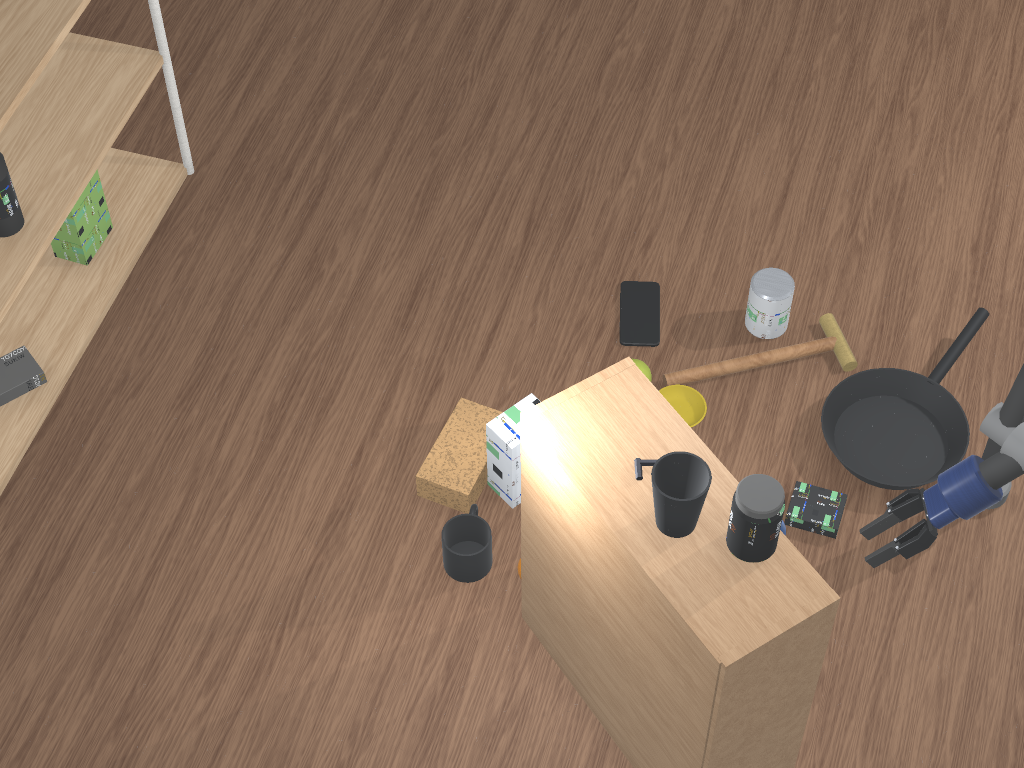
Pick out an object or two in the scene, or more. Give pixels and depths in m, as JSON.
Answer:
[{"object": "box", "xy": [458, 458], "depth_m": 2.833}, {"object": "hammer", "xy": [773, 357], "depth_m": 2.999}]

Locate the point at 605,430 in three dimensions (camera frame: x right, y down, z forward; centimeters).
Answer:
(12.1, 6.0, 230.0)

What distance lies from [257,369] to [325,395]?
0.132 m

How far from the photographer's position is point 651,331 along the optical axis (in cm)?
305.4

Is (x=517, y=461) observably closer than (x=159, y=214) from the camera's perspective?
Yes

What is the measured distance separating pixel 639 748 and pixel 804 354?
2.703 ft

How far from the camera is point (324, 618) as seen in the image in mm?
2720

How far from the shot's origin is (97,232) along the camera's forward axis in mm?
3144

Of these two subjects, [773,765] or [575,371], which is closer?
[773,765]

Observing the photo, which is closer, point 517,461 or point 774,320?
point 517,461

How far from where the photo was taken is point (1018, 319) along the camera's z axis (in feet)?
10.091

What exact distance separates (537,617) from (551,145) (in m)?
1.060

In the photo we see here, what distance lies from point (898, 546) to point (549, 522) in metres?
0.507

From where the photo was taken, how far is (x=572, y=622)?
2511 millimetres

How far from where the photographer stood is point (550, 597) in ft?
8.362

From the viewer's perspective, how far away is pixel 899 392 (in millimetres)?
2966

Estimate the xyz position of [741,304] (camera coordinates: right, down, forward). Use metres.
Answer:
(0.402, -0.139, 3.101)

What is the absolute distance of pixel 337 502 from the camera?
2.851 m
